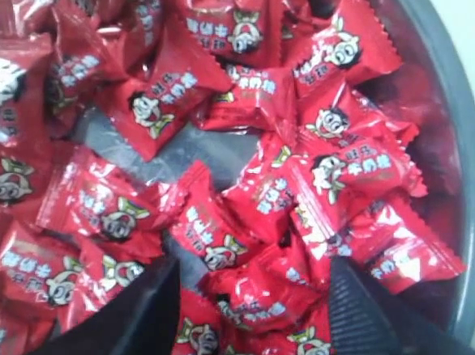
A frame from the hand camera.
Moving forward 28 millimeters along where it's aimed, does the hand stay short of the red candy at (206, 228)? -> No.
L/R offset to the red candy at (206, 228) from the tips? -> Left 1.6 centimeters.
